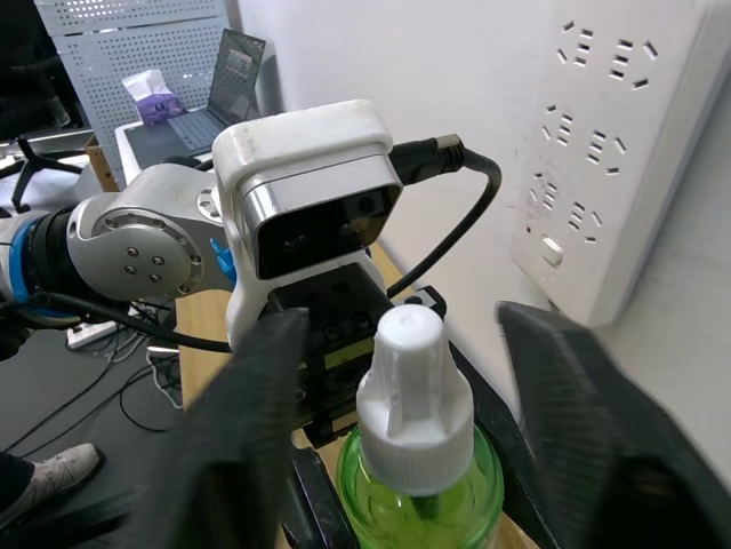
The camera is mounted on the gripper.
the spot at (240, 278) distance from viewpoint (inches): 6.9
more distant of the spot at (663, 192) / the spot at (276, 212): spot at (663, 192)
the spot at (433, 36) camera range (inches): 14.8
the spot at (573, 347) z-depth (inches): 2.9
